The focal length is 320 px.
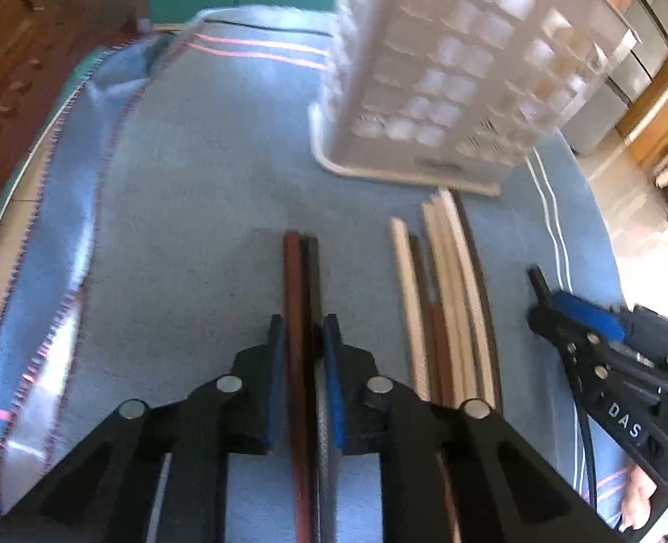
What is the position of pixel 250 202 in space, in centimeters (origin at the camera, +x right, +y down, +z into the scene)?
(-3.8, -3.2, 13.9)

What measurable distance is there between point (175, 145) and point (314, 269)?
0.301 feet

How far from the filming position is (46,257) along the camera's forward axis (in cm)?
9.6

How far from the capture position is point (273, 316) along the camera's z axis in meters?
0.120

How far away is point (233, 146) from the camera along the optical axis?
0.147 meters

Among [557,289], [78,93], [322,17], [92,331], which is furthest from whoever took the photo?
[322,17]

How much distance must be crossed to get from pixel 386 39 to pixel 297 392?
14.0 cm

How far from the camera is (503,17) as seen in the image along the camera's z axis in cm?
8.0

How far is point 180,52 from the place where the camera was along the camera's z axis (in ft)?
0.504

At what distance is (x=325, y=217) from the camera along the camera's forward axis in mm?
149

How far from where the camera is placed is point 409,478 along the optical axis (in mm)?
50

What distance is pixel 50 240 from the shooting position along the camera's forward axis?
99mm

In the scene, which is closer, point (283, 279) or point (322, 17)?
point (283, 279)

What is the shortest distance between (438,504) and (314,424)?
0.245ft

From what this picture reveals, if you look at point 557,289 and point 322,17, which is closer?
point 557,289

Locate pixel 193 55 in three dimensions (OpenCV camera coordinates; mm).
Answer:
(-90, -142, 157)

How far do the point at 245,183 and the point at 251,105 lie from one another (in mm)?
59

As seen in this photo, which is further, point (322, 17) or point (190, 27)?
point (322, 17)

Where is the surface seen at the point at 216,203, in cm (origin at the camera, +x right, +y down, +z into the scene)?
(-5.2, -3.0, 13.2)

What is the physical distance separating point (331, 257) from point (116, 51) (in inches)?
7.67

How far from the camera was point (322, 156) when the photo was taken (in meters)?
0.164

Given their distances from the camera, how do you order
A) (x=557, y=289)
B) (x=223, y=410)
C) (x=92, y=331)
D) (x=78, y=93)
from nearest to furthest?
(x=223, y=410) < (x=92, y=331) < (x=78, y=93) < (x=557, y=289)

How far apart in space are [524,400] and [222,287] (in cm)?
16.1
